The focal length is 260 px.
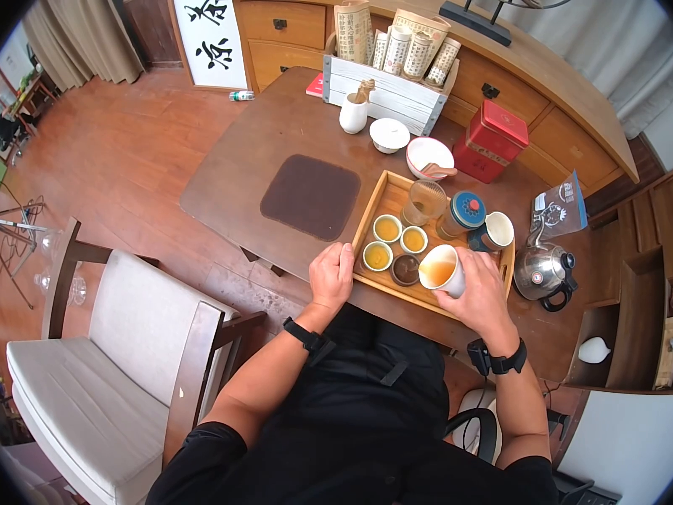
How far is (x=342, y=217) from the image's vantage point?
53.8cm

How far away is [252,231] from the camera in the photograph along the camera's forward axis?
0.53 m

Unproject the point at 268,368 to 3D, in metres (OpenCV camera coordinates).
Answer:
(-0.106, 0.180, 0.366)

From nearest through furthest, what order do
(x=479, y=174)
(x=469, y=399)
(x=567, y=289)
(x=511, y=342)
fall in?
(x=511, y=342) < (x=567, y=289) < (x=479, y=174) < (x=469, y=399)

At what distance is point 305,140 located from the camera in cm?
59.0

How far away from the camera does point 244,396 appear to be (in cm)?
32.7

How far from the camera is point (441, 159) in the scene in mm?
539

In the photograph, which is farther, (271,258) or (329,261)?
(271,258)

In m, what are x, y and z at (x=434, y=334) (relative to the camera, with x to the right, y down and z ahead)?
(0.199, 0.168, 0.487)

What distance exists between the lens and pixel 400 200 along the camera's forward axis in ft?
1.79

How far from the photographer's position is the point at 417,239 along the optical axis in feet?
1.70

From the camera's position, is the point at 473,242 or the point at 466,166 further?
the point at 466,166

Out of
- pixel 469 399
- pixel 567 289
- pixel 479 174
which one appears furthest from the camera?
pixel 469 399

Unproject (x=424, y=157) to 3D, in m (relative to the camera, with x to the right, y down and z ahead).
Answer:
(0.209, -0.228, 0.568)

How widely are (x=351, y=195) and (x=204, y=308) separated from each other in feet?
1.32

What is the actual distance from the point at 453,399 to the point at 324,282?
1018mm

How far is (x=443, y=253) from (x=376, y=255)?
133 mm

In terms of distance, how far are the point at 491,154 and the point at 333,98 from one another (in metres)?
0.42

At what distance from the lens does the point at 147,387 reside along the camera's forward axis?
597 mm

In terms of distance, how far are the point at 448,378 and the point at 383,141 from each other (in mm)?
1068

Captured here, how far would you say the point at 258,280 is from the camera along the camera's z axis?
3.606ft

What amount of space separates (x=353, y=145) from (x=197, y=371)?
2.076 ft
